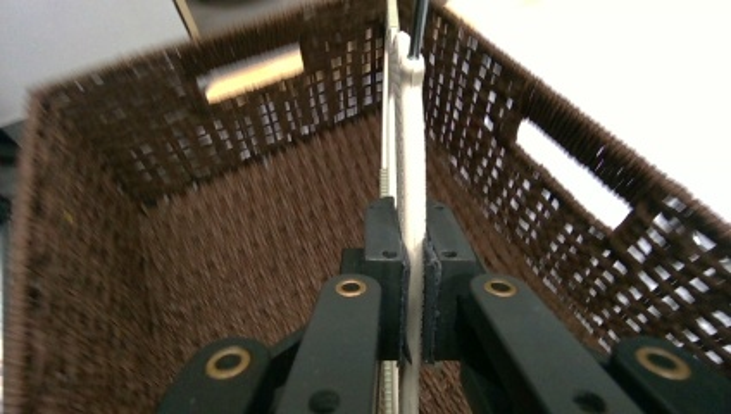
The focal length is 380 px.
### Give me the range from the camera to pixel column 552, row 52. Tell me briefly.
Around 40.9 cm.

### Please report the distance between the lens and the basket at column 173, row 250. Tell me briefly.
Close to 28.3 cm.

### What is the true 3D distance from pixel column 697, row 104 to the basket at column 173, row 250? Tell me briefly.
About 49.0 cm, straight-line.

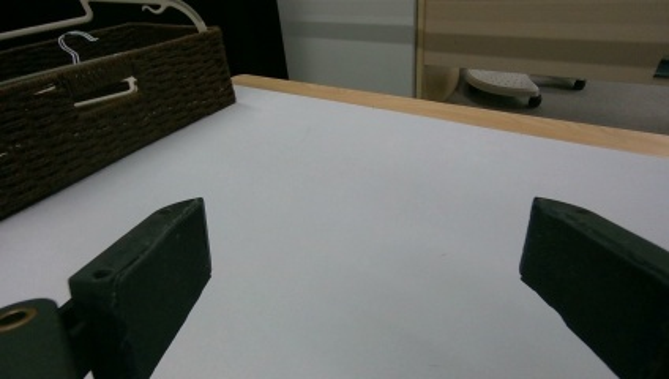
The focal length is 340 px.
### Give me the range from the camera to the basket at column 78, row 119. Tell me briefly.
Around 40.2 cm.

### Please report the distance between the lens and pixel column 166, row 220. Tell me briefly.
Close to 7.8 cm.

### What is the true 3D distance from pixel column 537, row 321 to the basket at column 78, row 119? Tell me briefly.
About 49.9 cm, straight-line.

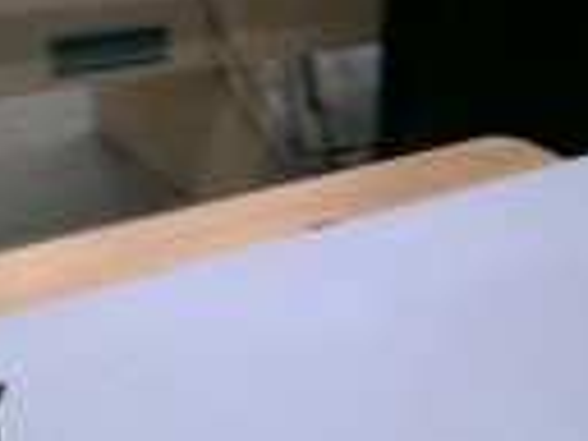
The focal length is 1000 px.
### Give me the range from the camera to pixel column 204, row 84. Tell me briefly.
Around 191.7 cm.

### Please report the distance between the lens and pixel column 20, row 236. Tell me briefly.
Close to 182.1 cm.

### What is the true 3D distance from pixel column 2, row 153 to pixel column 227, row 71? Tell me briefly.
About 60.1 cm, straight-line.

